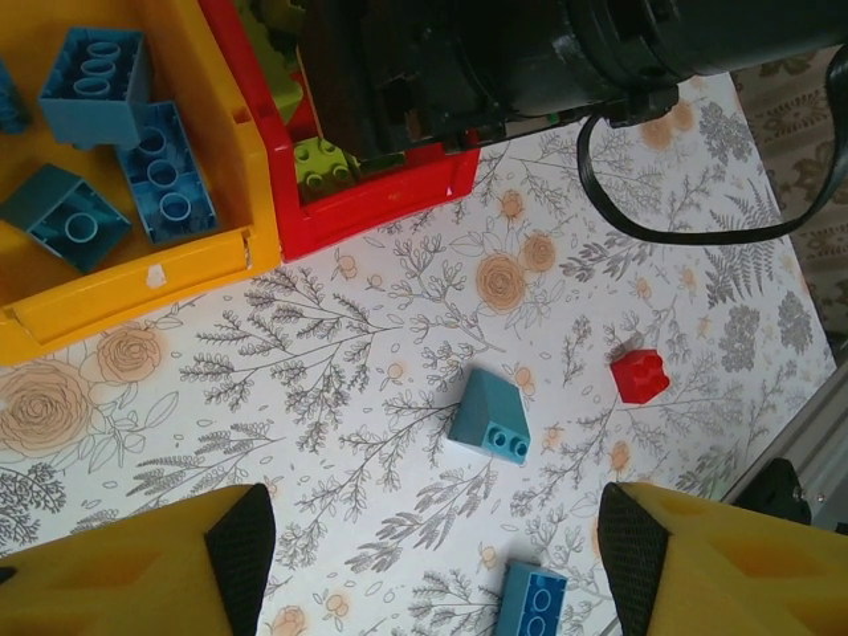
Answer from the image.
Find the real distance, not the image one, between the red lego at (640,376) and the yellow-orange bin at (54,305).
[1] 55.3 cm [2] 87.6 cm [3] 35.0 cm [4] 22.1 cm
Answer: 3
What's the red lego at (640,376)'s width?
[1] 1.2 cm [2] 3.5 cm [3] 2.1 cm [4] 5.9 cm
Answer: 2
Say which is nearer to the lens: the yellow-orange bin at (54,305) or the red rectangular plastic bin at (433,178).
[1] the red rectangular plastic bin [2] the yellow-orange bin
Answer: 2
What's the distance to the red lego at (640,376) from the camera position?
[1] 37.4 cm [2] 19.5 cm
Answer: 1
